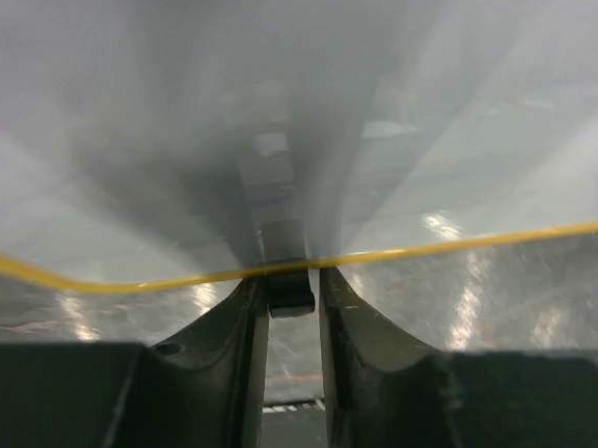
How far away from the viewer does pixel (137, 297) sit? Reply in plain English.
The range from the camera to pixel (137, 297) is 0.153 meters.
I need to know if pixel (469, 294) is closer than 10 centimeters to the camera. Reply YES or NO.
NO
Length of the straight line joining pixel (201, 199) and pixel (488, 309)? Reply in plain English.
From pixel (201, 199) to pixel (488, 309) it is 0.128 meters.
